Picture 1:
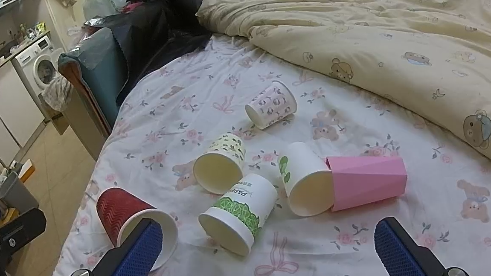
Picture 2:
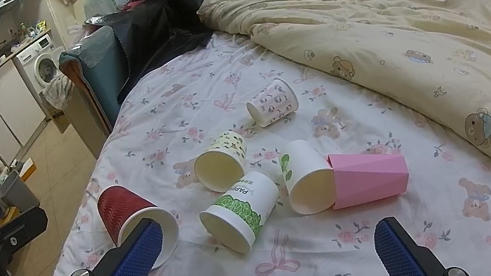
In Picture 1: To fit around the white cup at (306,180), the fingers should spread 59 millimeters.
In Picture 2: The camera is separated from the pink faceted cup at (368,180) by 285 millimeters.
